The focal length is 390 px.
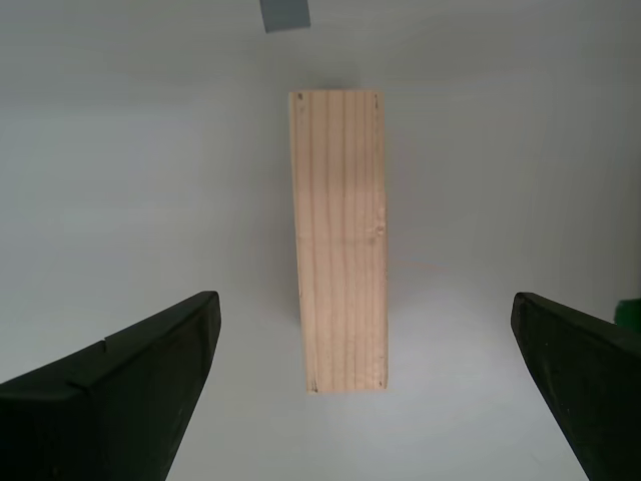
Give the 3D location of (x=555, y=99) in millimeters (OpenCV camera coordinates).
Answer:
(120, -75, 206)

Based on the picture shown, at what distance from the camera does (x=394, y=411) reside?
24.3 centimetres

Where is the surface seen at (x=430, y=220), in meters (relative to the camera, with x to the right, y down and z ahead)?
(0.057, -0.012, 0.218)

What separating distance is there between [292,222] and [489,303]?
123 millimetres

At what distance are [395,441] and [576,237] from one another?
164mm

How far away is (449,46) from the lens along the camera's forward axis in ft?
0.652

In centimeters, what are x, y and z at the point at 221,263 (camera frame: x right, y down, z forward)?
(-5.8, 1.1, 21.9)

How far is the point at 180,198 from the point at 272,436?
0.154 m

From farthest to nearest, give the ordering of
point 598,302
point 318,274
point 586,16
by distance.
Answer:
point 598,302 > point 586,16 > point 318,274

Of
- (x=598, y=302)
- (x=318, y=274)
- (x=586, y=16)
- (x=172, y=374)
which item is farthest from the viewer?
(x=598, y=302)

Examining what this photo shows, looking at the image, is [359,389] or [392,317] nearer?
[359,389]

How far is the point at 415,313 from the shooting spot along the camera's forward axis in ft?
0.753

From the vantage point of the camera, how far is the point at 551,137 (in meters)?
0.210

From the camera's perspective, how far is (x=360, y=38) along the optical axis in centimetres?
19.6

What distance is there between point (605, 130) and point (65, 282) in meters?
0.307

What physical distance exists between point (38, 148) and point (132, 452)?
7.74 inches

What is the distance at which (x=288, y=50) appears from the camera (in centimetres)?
19.7

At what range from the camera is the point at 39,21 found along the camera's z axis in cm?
19.0

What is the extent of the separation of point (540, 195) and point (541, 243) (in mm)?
27

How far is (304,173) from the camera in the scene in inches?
5.87

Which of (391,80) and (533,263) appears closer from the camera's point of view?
(391,80)

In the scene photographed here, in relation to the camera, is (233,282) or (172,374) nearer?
(172,374)

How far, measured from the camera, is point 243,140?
205 mm
